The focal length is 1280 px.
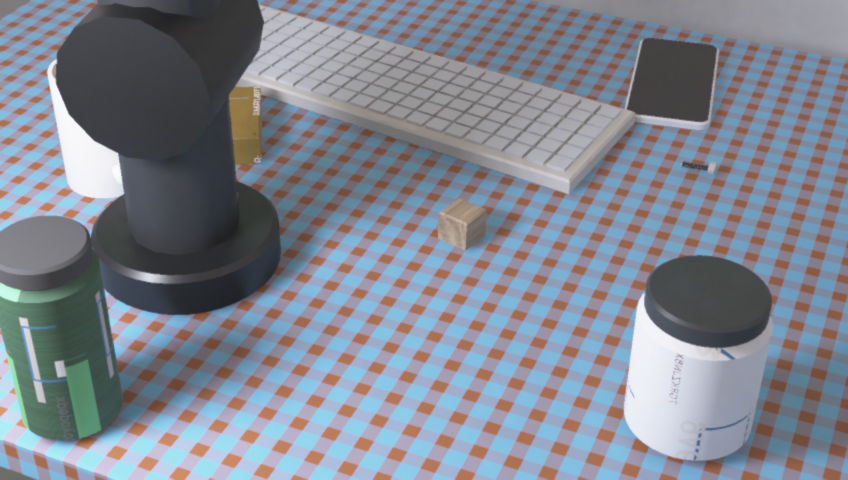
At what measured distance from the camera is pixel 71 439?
78.7 centimetres

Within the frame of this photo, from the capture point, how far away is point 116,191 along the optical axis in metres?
1.013

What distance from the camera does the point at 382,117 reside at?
1.092 meters

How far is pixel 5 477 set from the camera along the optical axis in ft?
6.668

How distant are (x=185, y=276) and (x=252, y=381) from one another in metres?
0.092

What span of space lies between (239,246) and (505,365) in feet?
0.677

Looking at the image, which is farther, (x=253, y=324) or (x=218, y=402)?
(x=253, y=324)

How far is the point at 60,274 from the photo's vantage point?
72.2cm

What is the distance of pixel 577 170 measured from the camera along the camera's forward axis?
102.7 centimetres

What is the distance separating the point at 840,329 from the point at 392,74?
46.0 cm

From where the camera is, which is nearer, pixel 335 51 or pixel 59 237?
pixel 59 237

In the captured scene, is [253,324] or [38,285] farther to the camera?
[253,324]

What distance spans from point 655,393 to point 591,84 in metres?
0.471

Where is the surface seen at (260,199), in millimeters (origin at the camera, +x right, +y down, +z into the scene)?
(-121, -30, 952)

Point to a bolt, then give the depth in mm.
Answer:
[701,167], 1046 mm

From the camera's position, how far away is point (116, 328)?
884mm

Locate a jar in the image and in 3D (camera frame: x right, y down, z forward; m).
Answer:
[698,357], at (0.157, 0.067, 0.732)

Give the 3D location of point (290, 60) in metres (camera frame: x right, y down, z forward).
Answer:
(-0.122, -0.164, 1.168)

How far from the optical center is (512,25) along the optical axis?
1268 mm
